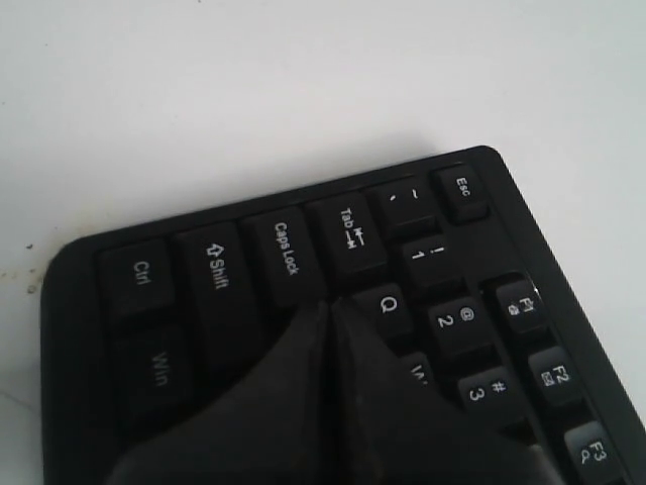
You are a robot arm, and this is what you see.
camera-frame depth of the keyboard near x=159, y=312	4.9 inches.
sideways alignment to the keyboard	Left by 1.7 inches.
